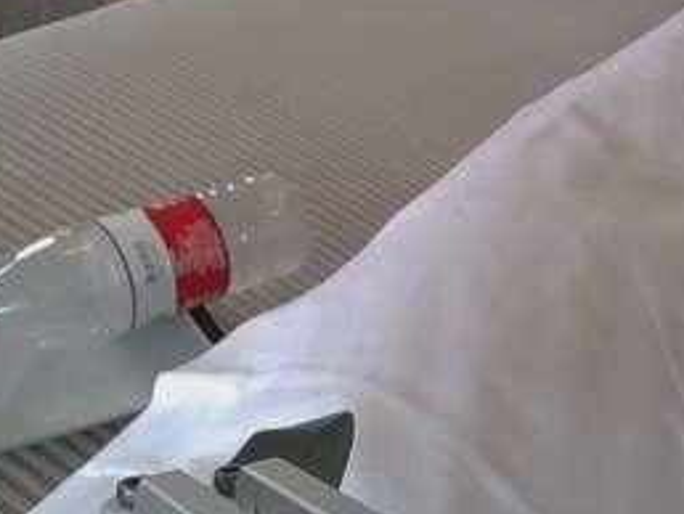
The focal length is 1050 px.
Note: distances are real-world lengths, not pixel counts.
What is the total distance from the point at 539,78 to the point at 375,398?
74.6 cm

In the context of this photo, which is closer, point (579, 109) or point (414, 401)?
point (414, 401)

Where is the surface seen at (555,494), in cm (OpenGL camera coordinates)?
(6.5, -7.3, -31.8)

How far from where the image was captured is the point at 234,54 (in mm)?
914

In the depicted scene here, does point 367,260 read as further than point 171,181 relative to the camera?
No

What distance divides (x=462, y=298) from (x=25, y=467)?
27.6 cm

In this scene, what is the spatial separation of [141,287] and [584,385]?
297 millimetres

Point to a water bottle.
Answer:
[123, 268]

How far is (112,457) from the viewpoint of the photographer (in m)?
0.360

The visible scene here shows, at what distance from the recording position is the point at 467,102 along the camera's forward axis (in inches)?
37.08

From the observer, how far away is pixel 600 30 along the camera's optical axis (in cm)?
113.3

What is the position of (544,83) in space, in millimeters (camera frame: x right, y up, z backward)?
(199, 171, -1008)

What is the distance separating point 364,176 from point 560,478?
509 mm

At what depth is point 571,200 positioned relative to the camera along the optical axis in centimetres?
43.3

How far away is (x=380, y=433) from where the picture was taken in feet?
1.015

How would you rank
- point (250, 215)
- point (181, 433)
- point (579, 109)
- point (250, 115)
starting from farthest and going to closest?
1. point (250, 115)
2. point (250, 215)
3. point (579, 109)
4. point (181, 433)

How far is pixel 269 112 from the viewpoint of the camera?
2.802ft

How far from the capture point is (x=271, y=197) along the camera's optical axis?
0.647 metres
